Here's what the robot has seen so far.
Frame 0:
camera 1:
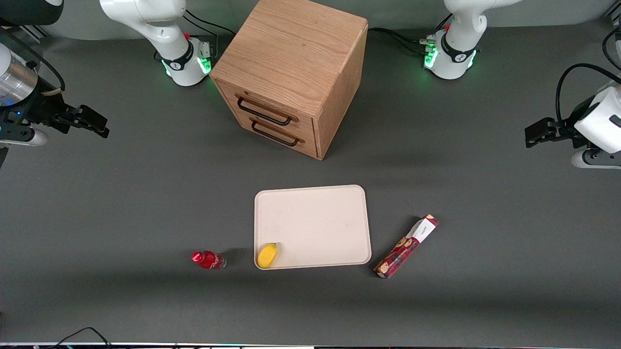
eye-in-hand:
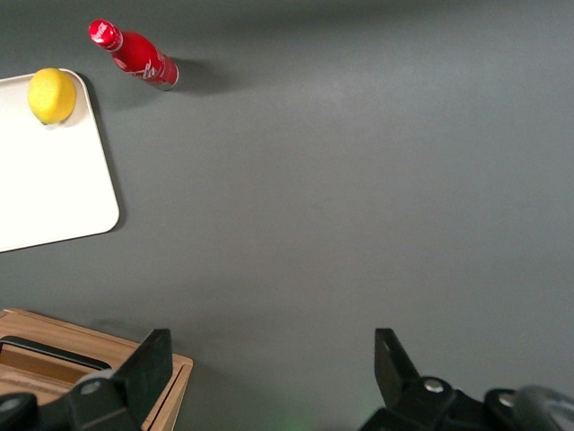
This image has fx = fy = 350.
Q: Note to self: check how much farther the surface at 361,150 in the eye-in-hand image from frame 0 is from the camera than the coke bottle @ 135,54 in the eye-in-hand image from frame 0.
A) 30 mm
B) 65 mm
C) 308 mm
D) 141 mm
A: D
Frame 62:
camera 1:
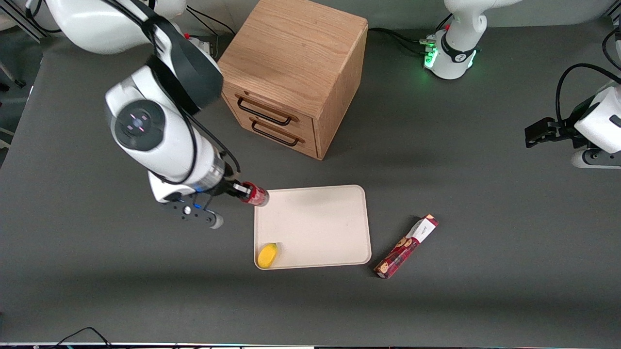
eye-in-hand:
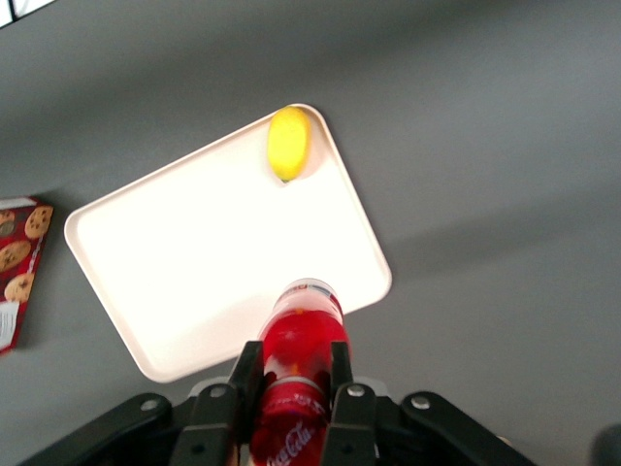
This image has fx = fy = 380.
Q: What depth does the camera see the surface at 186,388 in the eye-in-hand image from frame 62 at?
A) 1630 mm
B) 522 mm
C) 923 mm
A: B
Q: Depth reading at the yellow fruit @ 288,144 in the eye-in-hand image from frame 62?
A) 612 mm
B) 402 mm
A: B
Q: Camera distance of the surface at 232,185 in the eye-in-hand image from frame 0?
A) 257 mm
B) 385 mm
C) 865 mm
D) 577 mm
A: D
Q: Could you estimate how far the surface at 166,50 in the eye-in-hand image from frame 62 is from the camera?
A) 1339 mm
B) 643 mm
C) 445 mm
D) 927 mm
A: C
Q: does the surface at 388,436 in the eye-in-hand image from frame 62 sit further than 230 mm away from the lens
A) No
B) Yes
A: A
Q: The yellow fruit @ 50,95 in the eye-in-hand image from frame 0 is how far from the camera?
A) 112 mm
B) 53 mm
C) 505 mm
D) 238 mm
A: C
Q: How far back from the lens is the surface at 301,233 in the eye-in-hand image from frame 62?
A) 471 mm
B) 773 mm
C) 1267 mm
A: A
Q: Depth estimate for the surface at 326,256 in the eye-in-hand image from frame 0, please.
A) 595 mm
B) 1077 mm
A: A
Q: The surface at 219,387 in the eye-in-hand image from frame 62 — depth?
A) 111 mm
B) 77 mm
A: A
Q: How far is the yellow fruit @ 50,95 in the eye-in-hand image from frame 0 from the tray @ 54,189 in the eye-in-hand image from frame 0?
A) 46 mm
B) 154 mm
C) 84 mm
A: B
